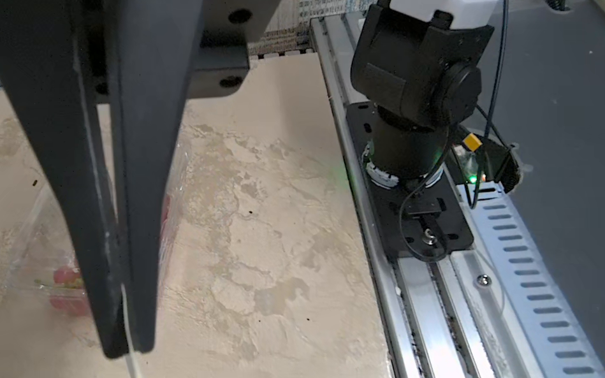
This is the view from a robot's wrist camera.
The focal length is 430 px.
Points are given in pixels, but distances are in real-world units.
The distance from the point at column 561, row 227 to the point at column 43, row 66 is 430 mm.
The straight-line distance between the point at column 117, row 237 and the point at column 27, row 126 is 29 mm.
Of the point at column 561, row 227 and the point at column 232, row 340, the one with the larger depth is the point at column 561, row 227.
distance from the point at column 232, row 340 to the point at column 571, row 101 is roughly 426 mm
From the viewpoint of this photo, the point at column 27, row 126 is 80 mm away.
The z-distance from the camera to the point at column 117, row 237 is 92 mm.
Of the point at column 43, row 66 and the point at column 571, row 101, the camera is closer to the point at column 43, row 66.
